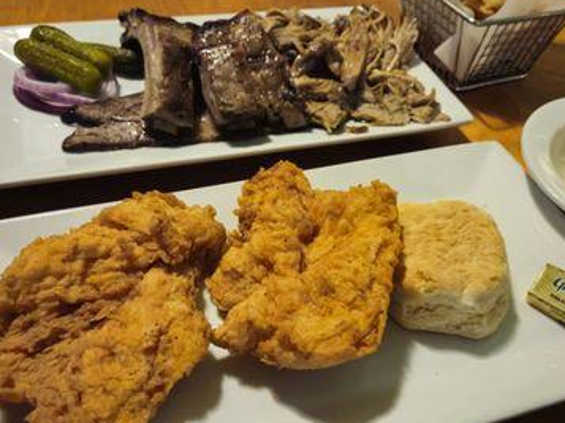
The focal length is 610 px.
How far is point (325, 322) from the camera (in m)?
0.26
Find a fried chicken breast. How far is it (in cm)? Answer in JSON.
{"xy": [105, 322], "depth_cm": 26.4}
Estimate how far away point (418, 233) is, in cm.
31.3
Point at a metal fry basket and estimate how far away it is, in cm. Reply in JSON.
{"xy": [494, 41], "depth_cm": 44.9}
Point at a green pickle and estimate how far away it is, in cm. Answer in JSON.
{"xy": [59, 65], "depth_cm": 40.7}
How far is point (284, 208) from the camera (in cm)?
30.2
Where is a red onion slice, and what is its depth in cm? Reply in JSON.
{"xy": [54, 92], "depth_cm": 39.5}
